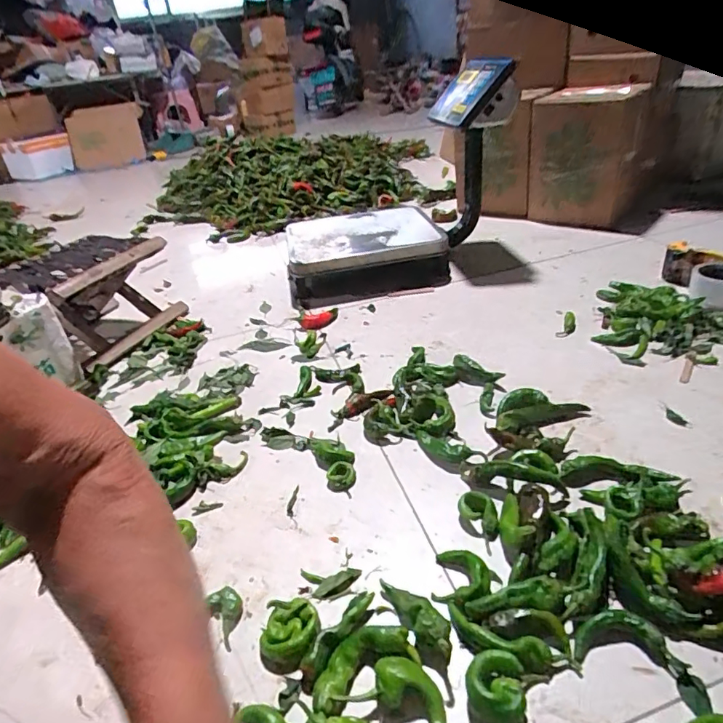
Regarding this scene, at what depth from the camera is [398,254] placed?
105.2cm

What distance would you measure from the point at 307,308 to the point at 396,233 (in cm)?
25.7

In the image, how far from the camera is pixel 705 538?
49.2 centimetres

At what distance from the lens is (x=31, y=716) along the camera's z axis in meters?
0.438

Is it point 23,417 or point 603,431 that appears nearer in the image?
point 23,417

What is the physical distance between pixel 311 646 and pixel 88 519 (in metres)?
0.254

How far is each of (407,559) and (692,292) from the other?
71.3cm

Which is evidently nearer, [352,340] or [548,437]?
[548,437]

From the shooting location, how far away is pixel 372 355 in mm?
864

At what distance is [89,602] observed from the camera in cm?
25.6

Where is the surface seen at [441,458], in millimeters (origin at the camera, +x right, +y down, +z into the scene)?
(100, 122, 633)

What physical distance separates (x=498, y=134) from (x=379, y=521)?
105.9 centimetres

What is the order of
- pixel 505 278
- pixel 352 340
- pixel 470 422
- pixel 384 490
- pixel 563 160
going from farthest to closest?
1. pixel 563 160
2. pixel 505 278
3. pixel 352 340
4. pixel 470 422
5. pixel 384 490

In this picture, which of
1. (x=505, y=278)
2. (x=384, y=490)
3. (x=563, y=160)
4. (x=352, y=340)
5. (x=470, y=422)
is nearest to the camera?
(x=384, y=490)

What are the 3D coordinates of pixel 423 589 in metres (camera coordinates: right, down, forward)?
(0.060, 0.221, 0.489)

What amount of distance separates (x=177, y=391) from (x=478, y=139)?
3.375 ft

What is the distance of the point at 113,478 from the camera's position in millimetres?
285

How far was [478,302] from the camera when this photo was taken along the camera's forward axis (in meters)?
0.953

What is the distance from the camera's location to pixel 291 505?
60.1cm

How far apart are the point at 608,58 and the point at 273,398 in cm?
103.7

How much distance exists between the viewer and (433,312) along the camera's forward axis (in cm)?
97.0

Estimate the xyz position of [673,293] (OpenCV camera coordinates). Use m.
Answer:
(0.544, -0.118, 0.877)
